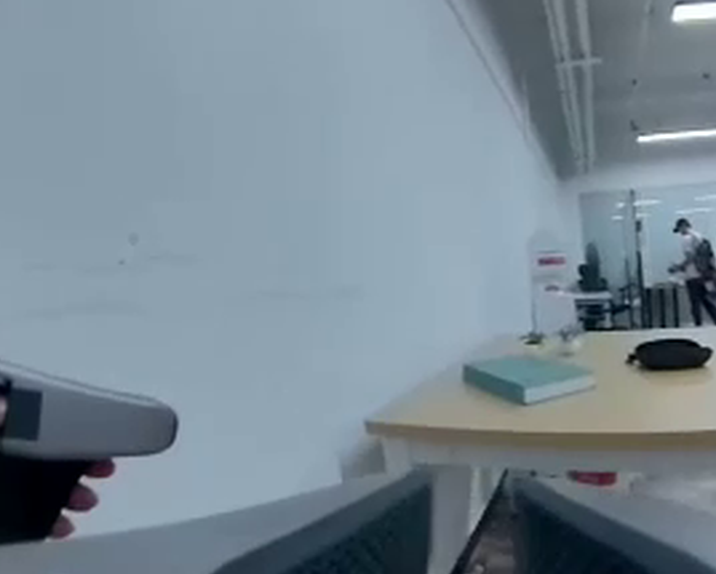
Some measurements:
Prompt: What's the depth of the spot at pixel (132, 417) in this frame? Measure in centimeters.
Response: 14 centimeters

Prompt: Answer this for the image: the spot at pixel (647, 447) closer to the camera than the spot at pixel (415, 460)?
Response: Yes

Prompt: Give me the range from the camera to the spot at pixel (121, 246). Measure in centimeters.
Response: 43 centimeters

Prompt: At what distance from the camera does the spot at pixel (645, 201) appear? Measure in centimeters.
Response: 422 centimeters

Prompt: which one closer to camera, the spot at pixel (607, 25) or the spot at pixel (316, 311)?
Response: The spot at pixel (316, 311)

